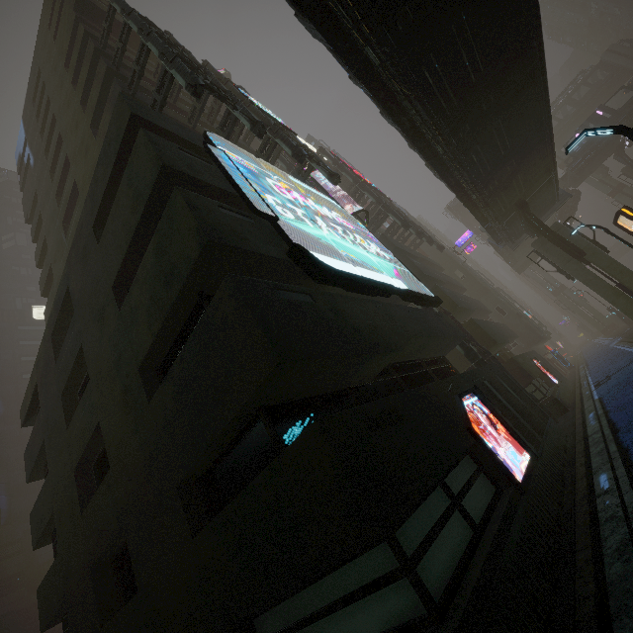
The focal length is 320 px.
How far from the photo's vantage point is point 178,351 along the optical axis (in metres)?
7.58

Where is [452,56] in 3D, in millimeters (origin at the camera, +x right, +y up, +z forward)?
(4404, 8408, 10250)

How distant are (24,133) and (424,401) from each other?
41.0 m

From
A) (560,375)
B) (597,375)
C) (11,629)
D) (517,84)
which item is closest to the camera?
(517,84)

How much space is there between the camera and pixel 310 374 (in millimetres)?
5742

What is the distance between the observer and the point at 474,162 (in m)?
15.3

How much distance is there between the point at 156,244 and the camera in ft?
24.5

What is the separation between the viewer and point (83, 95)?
17422 millimetres

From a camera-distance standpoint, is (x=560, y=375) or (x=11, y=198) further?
(x=11, y=198)

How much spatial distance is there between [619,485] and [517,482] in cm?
199

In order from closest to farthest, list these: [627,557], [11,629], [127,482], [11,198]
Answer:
1. [627,557]
2. [127,482]
3. [11,629]
4. [11,198]

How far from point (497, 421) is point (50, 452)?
1601cm

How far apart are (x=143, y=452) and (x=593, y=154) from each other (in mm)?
54975

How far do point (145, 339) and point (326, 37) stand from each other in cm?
930

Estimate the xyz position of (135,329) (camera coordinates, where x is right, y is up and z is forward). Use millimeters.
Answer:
(-4551, -337, 7980)

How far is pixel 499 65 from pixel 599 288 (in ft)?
54.9

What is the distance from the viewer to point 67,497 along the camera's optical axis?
10836 mm

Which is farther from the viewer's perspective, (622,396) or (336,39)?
(622,396)

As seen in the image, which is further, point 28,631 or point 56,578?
point 28,631

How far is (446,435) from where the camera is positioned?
612 cm

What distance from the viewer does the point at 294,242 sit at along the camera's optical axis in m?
7.85

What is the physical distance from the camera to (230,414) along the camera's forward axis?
5371mm

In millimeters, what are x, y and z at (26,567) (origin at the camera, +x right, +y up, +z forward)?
(-28906, -24966, 31516)
